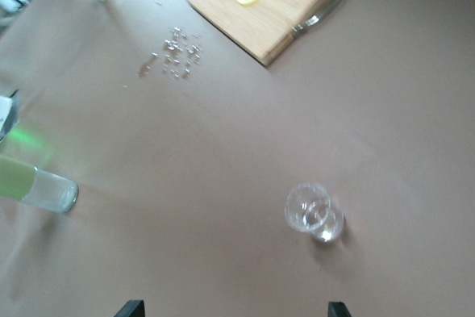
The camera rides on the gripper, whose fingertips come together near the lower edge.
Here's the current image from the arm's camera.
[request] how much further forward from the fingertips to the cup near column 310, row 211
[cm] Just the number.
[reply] 20.4
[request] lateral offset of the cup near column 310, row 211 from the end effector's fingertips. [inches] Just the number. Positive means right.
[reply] 2.8
